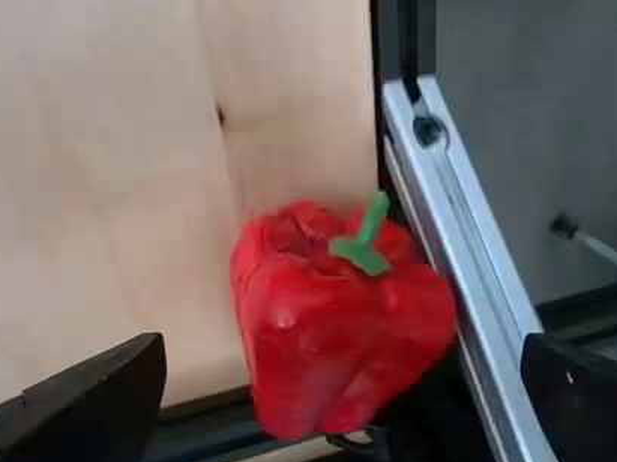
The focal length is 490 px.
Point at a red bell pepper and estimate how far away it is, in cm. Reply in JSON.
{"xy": [332, 321], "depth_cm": 14.2}
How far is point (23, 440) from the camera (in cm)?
6.2
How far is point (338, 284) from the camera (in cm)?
14.6
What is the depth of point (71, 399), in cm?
7.3
